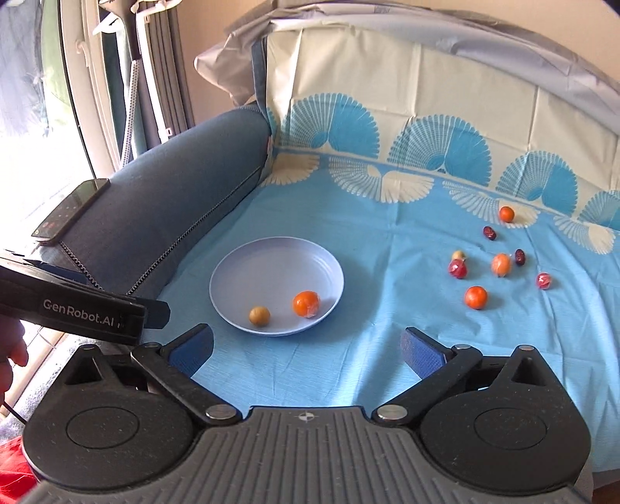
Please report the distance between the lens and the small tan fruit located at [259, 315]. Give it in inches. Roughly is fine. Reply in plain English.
The small tan fruit located at [259, 315] lies at roughly 15 inches from the camera.

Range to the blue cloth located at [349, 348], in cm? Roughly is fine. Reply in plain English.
In camera coordinates, the blue cloth located at [349, 348] has a depth of 36 centimeters.

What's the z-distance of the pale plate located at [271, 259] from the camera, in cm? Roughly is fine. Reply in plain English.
The camera sees the pale plate located at [271, 259] at a depth of 48 centimeters.

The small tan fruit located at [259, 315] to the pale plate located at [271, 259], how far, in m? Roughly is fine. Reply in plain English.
Between the small tan fruit located at [259, 315] and the pale plate located at [271, 259], the distance is 0.13 meters.

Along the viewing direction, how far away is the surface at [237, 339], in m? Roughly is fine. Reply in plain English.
The surface at [237, 339] sits 0.37 meters from the camera.

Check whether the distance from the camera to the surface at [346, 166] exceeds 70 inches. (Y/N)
N

